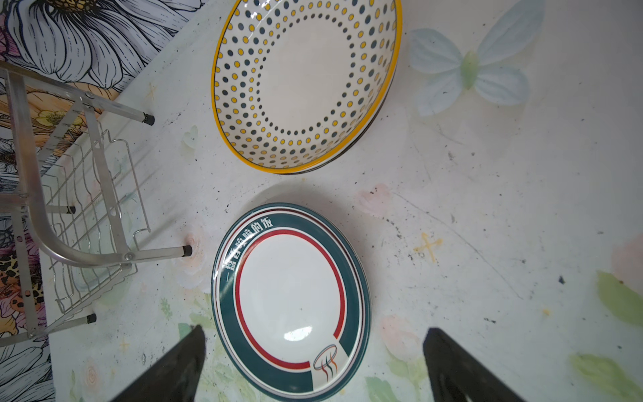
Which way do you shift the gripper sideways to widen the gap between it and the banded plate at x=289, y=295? right
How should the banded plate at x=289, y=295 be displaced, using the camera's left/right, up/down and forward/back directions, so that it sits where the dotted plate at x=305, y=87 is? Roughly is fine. right by 0.02 m, then up by 0.22 m, then back by 0.02 m
